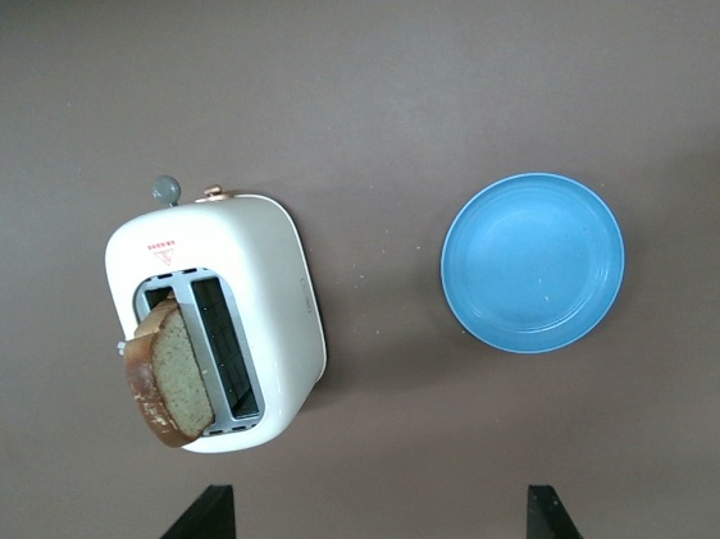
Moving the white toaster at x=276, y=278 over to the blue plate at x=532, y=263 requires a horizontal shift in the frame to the right.
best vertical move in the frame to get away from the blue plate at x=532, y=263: down
